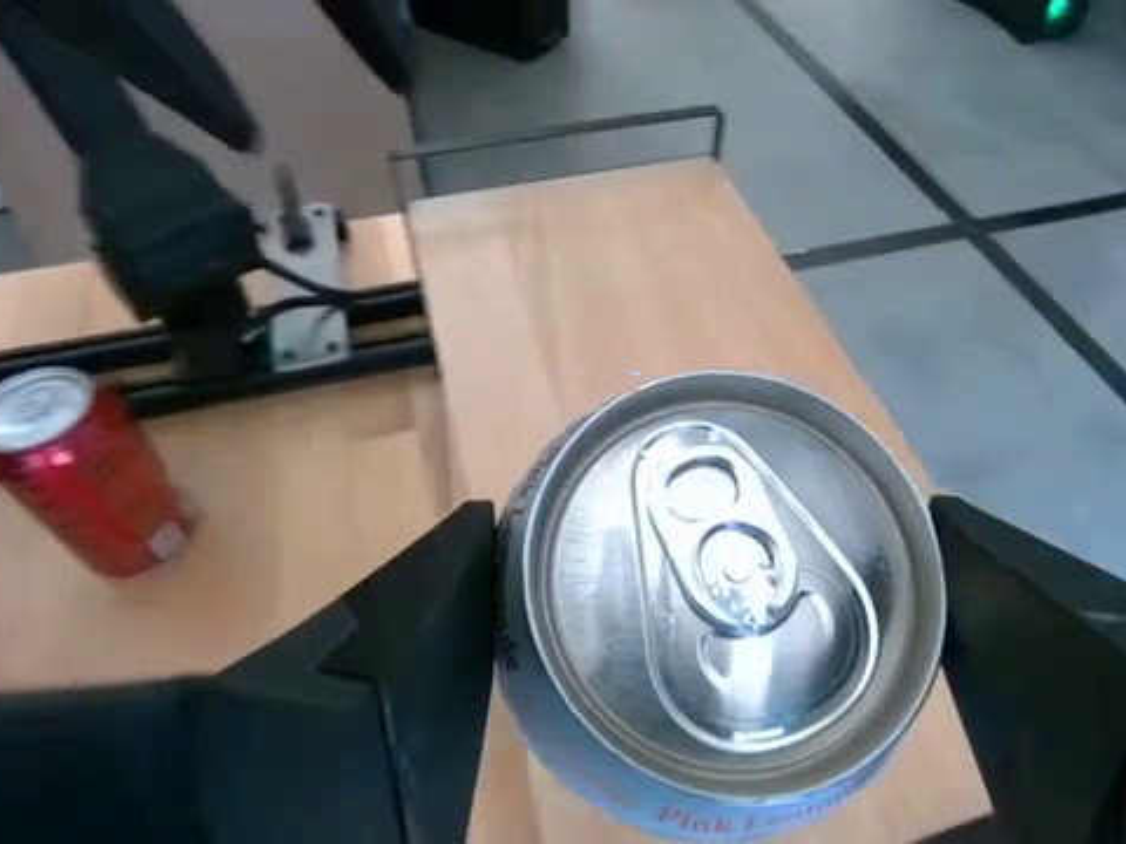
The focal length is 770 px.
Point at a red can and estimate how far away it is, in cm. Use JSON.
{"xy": [55, 434], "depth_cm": 36.5}
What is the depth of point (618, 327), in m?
0.391
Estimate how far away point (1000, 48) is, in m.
2.934
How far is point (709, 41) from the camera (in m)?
2.859
